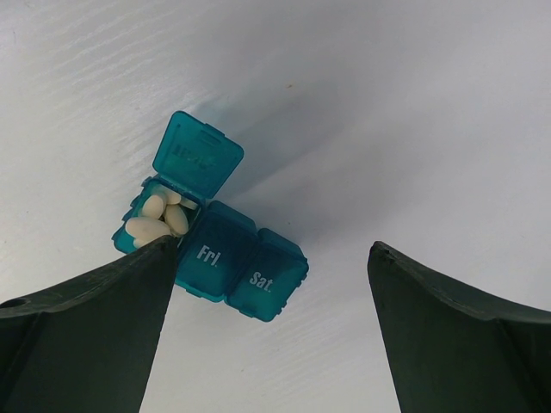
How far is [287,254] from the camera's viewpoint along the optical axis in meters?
0.158

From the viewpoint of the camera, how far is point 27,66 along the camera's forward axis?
0.142 metres

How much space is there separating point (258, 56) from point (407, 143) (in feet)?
0.281

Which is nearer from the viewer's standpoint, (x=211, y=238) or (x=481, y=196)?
(x=211, y=238)

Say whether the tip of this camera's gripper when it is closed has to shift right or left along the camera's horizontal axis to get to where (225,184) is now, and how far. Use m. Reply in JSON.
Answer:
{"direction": "left", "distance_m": 0.022}

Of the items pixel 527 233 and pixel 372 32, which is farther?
pixel 527 233

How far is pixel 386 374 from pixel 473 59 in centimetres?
19.0

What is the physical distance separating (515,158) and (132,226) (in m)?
0.199

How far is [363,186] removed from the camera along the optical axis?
0.176 metres

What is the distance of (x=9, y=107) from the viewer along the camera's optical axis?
0.146m

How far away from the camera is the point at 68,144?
15.3 cm

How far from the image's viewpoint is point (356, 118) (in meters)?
0.165

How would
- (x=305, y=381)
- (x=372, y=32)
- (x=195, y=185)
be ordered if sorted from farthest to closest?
(x=305, y=381), (x=372, y=32), (x=195, y=185)

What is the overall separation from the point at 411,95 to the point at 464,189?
0.201 ft

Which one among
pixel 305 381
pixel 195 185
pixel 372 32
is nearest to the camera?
pixel 195 185

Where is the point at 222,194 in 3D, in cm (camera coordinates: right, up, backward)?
(-2.7, 0.6, -16.9)

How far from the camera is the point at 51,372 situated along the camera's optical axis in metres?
0.069

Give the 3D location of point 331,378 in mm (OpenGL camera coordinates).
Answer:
(35, -109, -212)

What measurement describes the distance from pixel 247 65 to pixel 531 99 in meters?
0.147

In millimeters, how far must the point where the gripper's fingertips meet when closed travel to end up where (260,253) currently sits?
9

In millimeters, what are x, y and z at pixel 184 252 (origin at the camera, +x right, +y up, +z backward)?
(-41, -21, -151)

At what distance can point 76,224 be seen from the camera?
0.540ft

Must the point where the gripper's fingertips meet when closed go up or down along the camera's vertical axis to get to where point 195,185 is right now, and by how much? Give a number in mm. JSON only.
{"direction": "up", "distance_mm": 26}

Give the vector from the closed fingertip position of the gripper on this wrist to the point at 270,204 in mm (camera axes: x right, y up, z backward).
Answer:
(0, 19, -24)

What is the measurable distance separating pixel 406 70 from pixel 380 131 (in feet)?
0.101

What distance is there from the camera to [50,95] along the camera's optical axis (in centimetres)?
14.6

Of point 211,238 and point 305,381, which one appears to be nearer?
point 211,238
